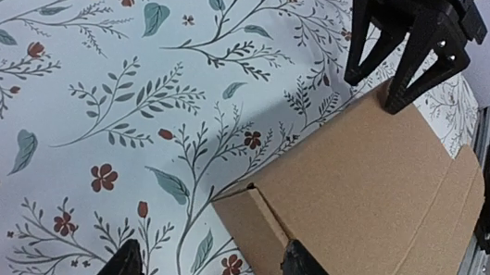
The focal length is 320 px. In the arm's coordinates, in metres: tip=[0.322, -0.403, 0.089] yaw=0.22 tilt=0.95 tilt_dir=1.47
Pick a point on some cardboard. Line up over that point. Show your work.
Cardboard: at (372, 193)
Going straight down, the gripper lands at: (152, 245)
Offset right in the image ≈ 0.117 m
Offset up in the image ≈ 0.025 m
Image right, in the arm's axes = (cos(yaw), sin(yaw)) = (cos(0.22), sin(0.22)) = (0.976, 0.218)
Image up, in the arm's axes = (-sin(yaw), cos(yaw)) = (-0.218, 0.976)
Move = offset right × image right + offset up × image up = 0.117 × (0.976, 0.218) + 0.025 × (-0.218, 0.976) = (0.109, 0.050) m
Goal = tip + move = (0.322, -0.403) + (0.109, 0.050) = (0.431, -0.353) m
Length of the move = √(0.109² + 0.050²) = 0.120 m
Lined up already (within 0.02 m)? 0.120 ≥ 0.02, so no
